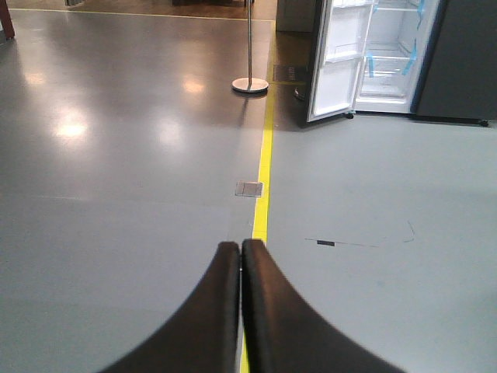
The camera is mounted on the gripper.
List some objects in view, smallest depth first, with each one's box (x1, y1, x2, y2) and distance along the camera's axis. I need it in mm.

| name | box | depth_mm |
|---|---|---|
| open refrigerator | [306, 0, 439, 121] | 2325 |
| metal pole stand | [231, 0, 269, 93] | 2819 |

